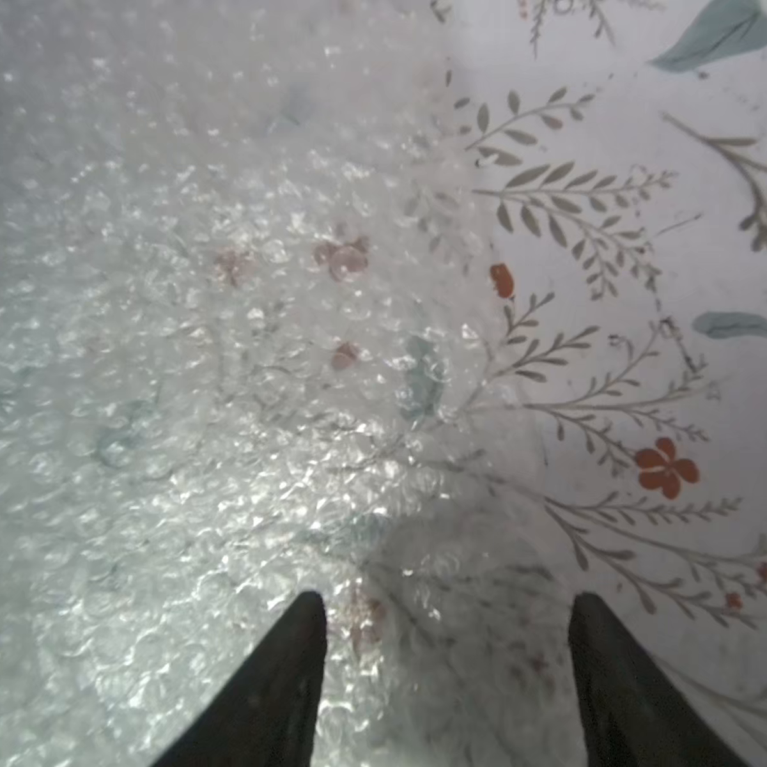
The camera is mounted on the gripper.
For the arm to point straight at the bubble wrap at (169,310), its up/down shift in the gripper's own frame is 4.5 cm up.
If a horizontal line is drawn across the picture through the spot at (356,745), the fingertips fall above it.
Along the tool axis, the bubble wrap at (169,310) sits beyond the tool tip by 6.7 cm.
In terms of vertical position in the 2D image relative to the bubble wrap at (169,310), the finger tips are further down.
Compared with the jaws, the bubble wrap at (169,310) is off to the left.
